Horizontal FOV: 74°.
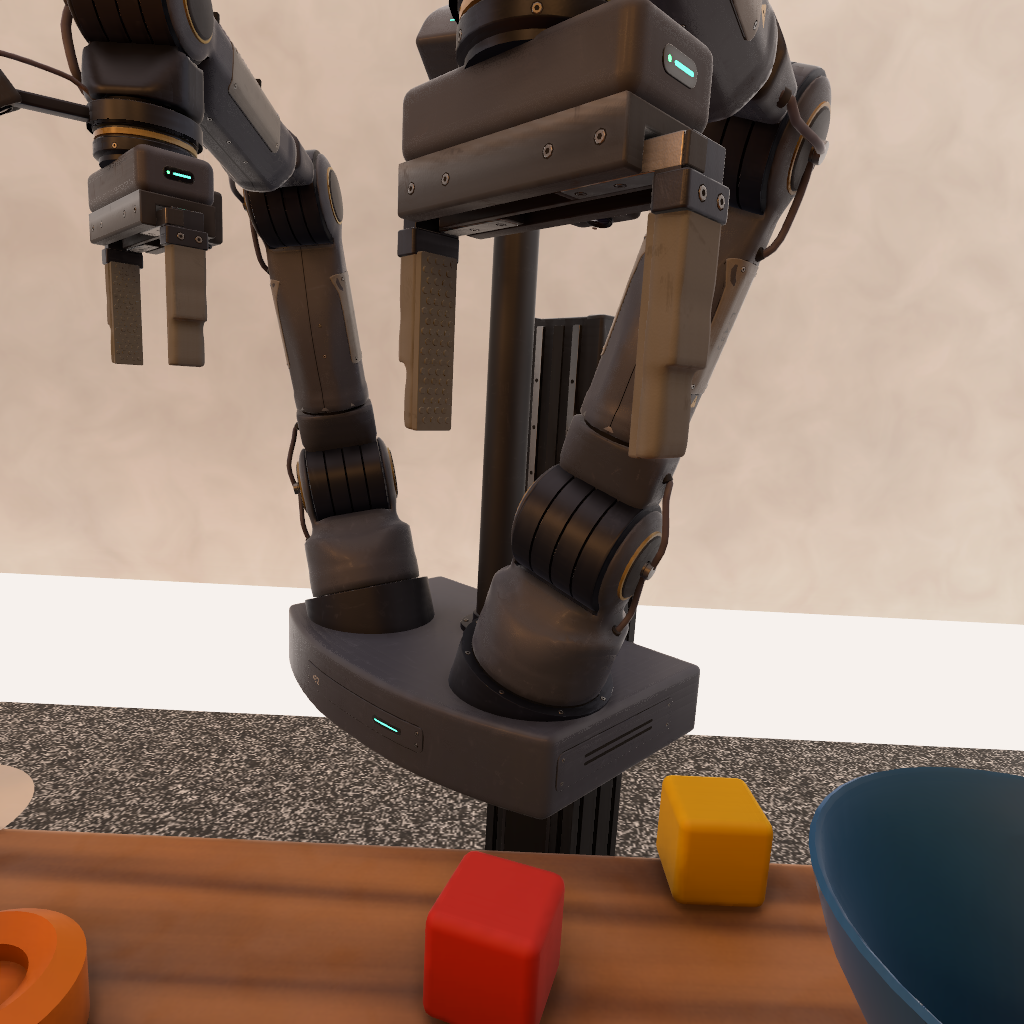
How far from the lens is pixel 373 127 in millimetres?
3416

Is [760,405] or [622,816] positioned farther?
[760,405]

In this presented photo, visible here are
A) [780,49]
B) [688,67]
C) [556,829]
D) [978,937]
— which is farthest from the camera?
[556,829]

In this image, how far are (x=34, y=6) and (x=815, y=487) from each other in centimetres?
464.9

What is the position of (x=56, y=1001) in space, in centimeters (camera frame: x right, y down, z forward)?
(-14.9, 16.0, 22.2)

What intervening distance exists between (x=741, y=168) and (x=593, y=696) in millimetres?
453

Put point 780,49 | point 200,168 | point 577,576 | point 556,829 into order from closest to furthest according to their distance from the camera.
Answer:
point 780,49 → point 200,168 → point 577,576 → point 556,829

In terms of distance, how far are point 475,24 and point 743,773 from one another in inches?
89.43

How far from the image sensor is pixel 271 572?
380.1 centimetres

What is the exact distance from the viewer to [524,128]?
0.221m

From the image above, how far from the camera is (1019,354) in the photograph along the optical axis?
11.886ft

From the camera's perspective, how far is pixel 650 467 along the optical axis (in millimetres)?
549

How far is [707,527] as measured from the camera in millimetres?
3772

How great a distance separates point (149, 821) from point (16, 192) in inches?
132.47

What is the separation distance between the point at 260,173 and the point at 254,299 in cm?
323.4

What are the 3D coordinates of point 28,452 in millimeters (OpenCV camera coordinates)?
(-2619, -322, 3680)

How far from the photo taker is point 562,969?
27.5 centimetres

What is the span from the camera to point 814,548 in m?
3.795

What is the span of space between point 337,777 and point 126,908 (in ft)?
6.012

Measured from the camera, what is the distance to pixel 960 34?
335.9 cm

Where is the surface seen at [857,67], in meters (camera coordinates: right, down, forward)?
(1.720, -2.213, 3.382)

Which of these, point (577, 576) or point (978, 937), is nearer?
point (978, 937)
